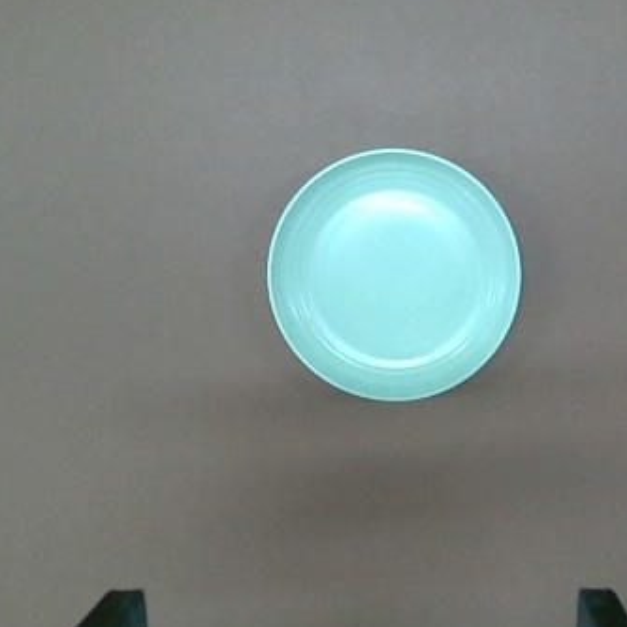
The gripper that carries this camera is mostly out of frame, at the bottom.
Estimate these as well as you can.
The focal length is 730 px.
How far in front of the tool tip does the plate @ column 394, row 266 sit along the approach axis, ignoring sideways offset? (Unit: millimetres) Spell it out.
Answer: Four hundred thirty-two millimetres
